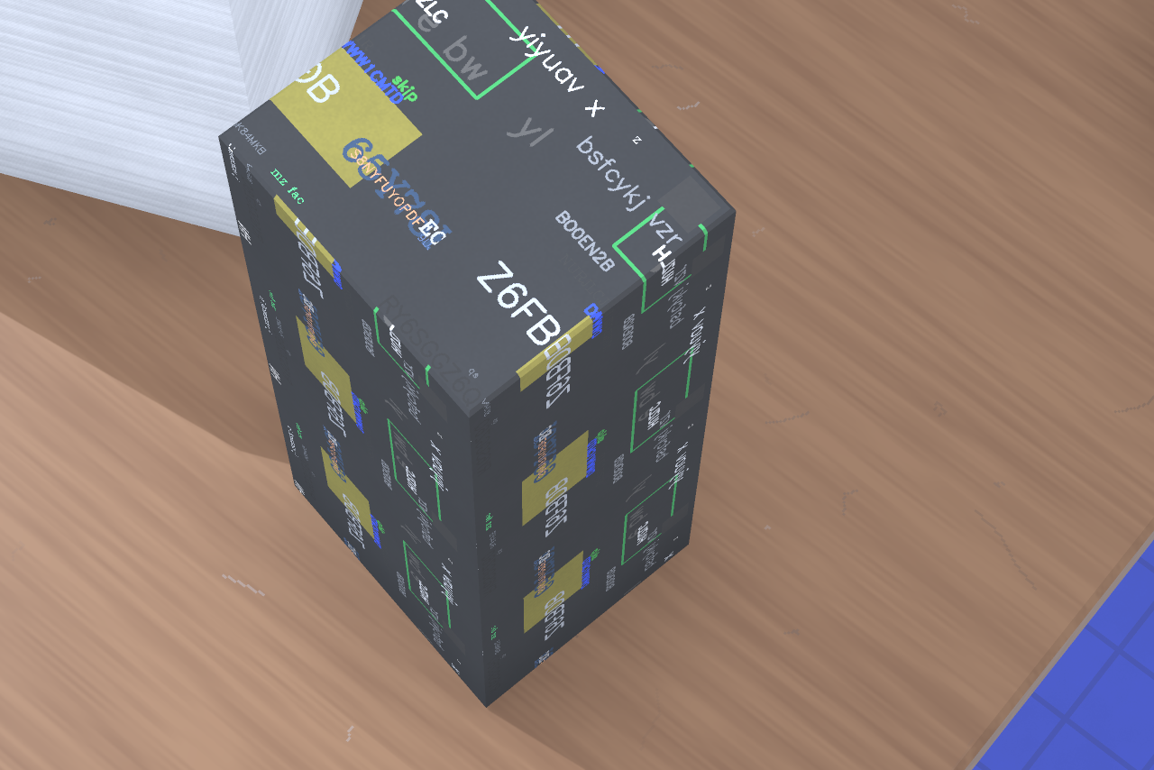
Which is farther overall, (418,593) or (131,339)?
(131,339)

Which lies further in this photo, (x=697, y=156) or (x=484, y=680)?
(x=697, y=156)

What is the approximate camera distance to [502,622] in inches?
26.72

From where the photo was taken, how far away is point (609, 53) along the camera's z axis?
798mm

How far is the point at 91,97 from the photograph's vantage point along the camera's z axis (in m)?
0.72

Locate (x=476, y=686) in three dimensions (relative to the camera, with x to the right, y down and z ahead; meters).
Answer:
(-0.024, 0.072, 0.722)

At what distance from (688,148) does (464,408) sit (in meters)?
0.25

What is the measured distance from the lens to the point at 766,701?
2.402 feet

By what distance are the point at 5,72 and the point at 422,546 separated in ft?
0.53

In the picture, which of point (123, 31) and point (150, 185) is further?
point (150, 185)

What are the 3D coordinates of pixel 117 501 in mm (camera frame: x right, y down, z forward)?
(-114, 29, 749)

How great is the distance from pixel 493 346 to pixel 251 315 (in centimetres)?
22.5

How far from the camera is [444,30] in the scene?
58.0 cm

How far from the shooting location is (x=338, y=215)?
1.852 ft

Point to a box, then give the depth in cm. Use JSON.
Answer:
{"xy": [483, 321], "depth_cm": 55.7}

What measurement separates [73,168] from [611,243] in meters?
0.25

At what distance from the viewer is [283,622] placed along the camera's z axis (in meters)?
0.74

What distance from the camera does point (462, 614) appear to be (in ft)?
2.22
